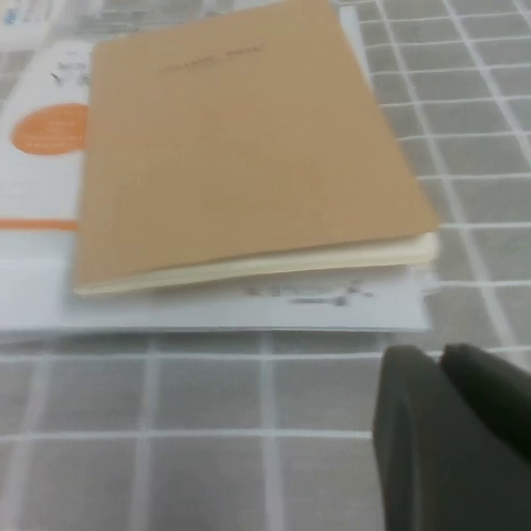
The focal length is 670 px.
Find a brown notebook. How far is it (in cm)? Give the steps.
Position in the image: (246, 157)
Edges: (86, 157), (388, 128)
Size in pixels = √((388 - 86)² + (157 - 128)²) = 303 px
Real size ≈ 13.7 cm
Depth = focal length × real size / size in pixels = 670 × 13.7 / 303 = 30.3 cm
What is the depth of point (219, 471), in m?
0.241
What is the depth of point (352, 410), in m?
0.250
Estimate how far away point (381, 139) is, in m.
0.282
